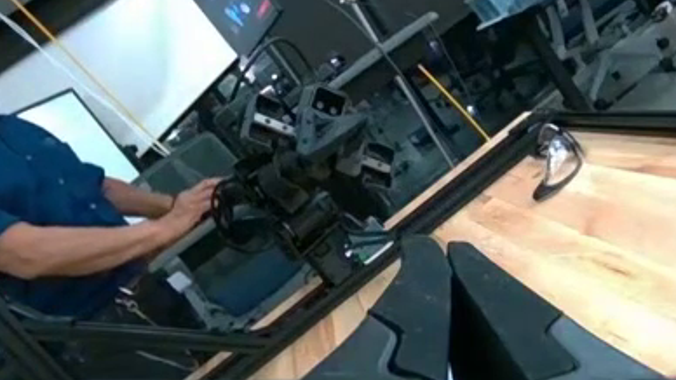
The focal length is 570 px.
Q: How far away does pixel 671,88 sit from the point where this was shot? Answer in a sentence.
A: Pixel 671,88 has a depth from the camera of 247.8 cm.
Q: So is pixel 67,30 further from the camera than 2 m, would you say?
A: yes
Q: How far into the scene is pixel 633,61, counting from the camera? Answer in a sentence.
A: From where the picture was taken, pixel 633,61 is about 302.3 cm away.
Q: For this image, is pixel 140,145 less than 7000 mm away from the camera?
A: yes
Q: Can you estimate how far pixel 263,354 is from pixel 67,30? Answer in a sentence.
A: The real-world distance between pixel 67,30 and pixel 263,354 is approximately 280.8 cm.
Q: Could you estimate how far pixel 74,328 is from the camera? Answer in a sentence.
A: Pixel 74,328 sits 74.5 cm from the camera.
